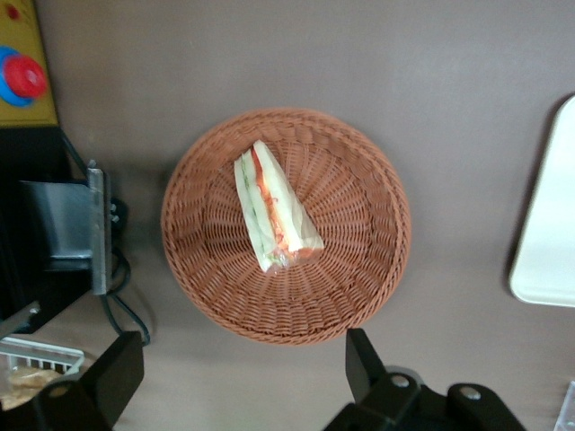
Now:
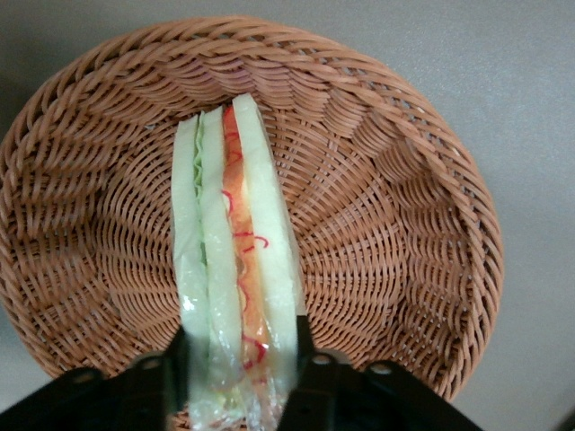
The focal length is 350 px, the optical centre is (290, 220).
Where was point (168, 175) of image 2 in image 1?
[234, 188]
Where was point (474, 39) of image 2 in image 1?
[354, 80]
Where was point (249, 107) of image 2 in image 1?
[260, 145]
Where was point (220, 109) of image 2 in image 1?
[249, 149]
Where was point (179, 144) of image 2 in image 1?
[236, 171]
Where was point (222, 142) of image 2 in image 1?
[253, 164]
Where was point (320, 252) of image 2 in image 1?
[318, 203]
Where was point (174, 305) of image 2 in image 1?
[254, 260]
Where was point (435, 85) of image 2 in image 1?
[345, 106]
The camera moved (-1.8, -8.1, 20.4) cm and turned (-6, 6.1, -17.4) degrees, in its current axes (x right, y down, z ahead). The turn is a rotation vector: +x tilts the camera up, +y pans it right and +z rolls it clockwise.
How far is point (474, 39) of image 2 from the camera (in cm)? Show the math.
Match in image 1: (354, 80)
Lens distortion: small
With the camera's turn undone = (354, 80) rotated by (6, -6.1, 17.4) degrees = (364, 61)
Shift in x = 364 − 474 = -110 px
Pixels from centre = 364 − 290 = 74 px
Depth = (focal length × move right − pixels from centre × move ahead) / shift = (350 × (-1.8) − 74 × 20.4) / (-110) = (-630 − 1509.6) / (-110) = -2139.6 / (-110) = 19.5 cm
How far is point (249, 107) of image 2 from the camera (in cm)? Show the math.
Match in image 1: (260, 145)
Lens distortion: small
With the camera's turn undone = (260, 145) rotated by (6, -6.1, 17.4) degrees = (252, 93)
Shift in y = 93 − 107 = -14 px
Pixels from centre = 93 − 220 = -127 px
Depth = (focal length × move down − pixels from centre × move ahead) / shift = (350 × (-8.1) − (-127) × 20.4) / (-14) = (-2835 − (-2590.8)) / (-14) = -244.2 / (-14) = 17.4 cm
